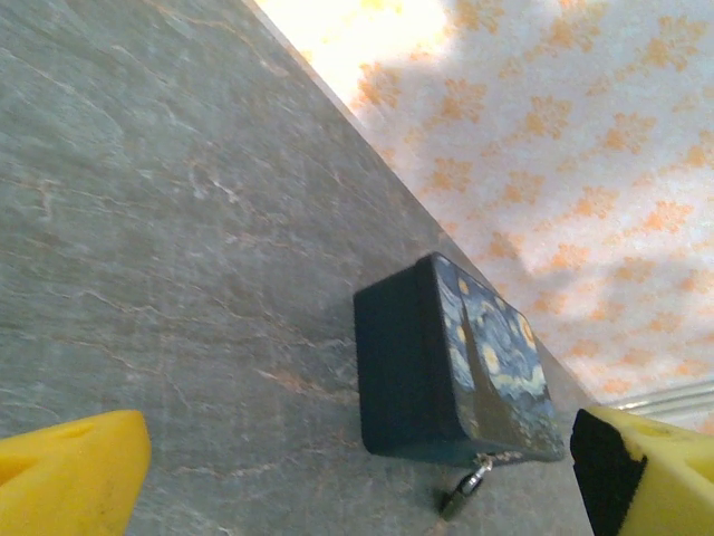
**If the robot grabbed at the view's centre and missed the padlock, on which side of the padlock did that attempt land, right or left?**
Left

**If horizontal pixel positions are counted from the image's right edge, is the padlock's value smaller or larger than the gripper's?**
Smaller

